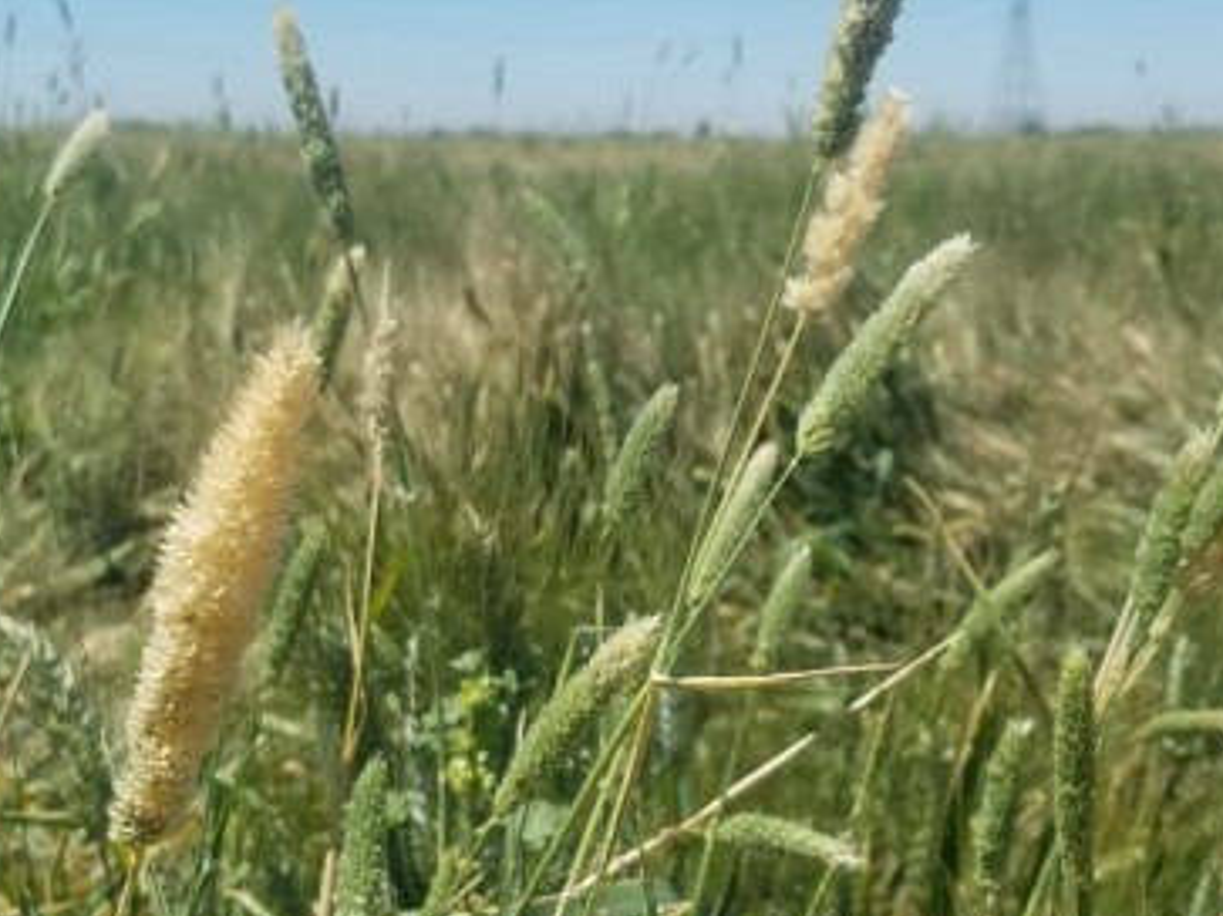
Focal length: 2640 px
**What's the distance from my viewpoint to the wheat-like spike seen at (210, 591)?**
37.7 cm.

